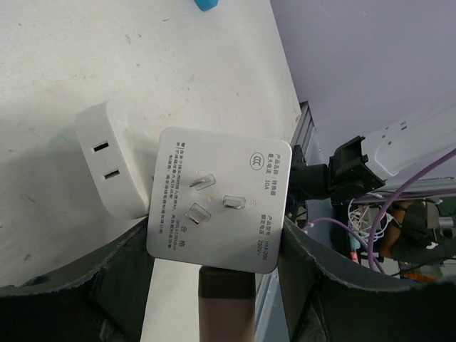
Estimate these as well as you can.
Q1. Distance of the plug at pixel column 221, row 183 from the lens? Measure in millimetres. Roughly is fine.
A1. approx. 121 millimeters

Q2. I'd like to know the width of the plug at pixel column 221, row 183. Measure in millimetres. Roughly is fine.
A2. approx. 59 millimeters

